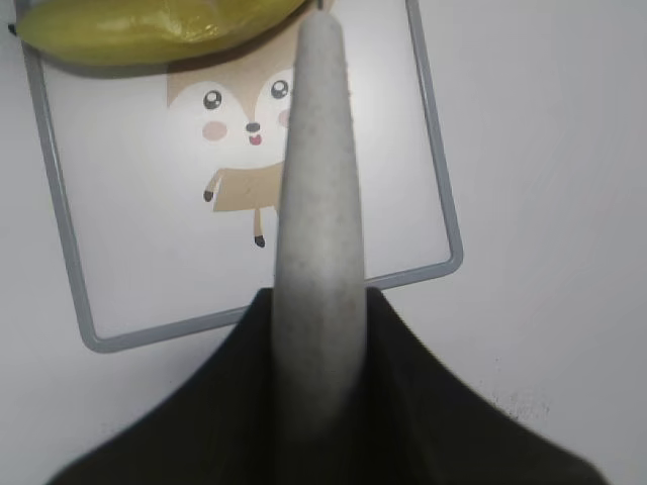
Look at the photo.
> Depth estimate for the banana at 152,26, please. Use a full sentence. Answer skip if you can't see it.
The distance between the lens and the banana at 152,26 is 25.0 cm.
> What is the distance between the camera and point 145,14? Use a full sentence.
Point 145,14 has a depth from the camera of 24.9 cm.
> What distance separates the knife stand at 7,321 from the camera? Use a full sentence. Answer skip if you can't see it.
skip
